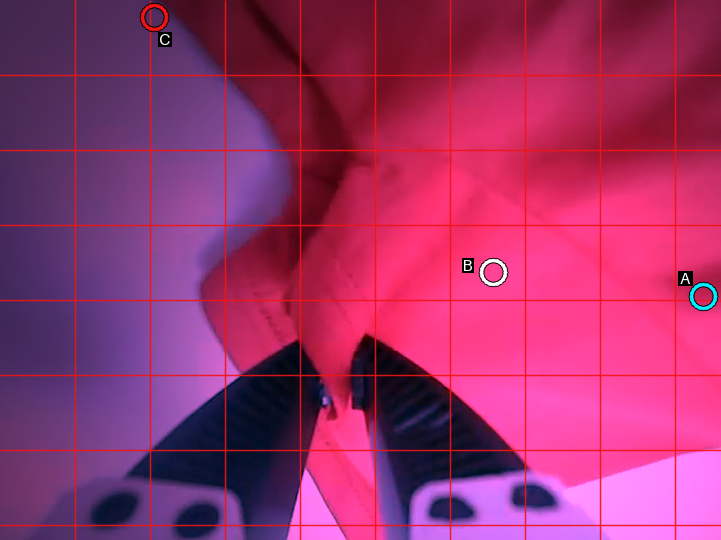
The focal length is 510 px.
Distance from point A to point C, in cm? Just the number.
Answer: 16.4
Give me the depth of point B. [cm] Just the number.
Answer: 14.2
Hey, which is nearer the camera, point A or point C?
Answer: point C
